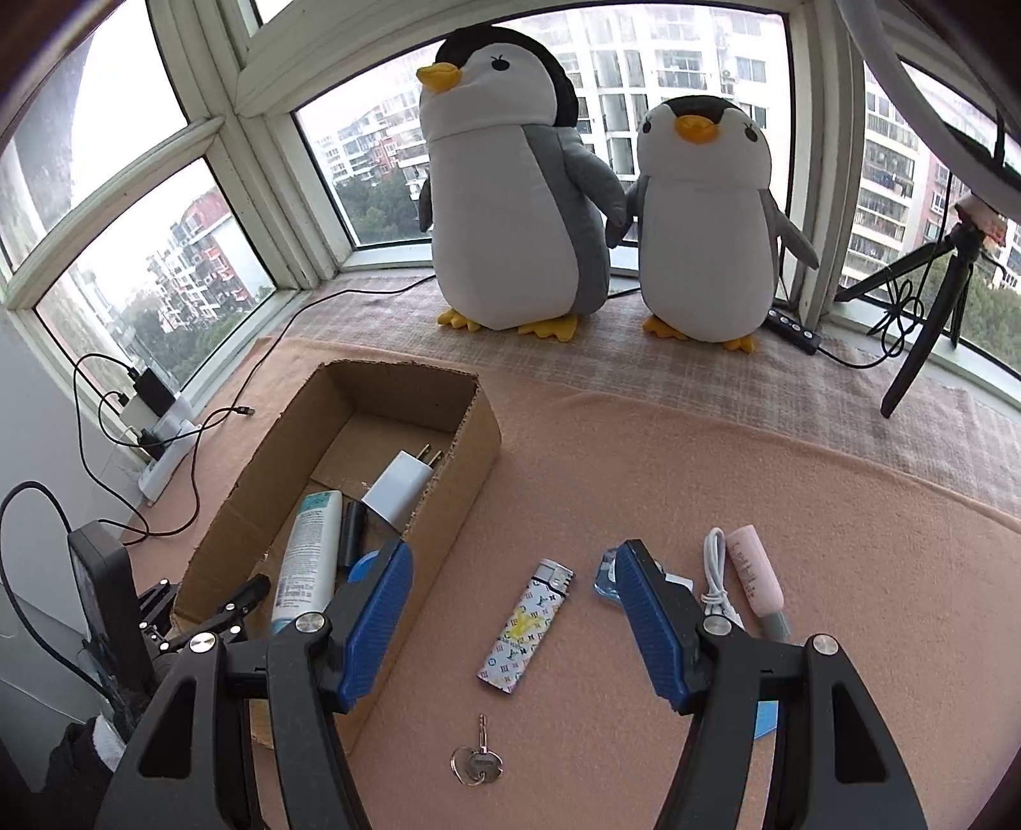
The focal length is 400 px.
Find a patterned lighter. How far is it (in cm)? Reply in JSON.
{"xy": [527, 629], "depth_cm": 20.2}
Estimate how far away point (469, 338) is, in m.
0.39
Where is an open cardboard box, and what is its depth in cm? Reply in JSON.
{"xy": [476, 441], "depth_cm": 24.6}
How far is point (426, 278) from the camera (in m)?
0.49
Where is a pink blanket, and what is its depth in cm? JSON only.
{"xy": [639, 460], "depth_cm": 26.1}
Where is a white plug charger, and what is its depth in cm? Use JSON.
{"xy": [399, 489], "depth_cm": 25.2}
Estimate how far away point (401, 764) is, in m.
0.17
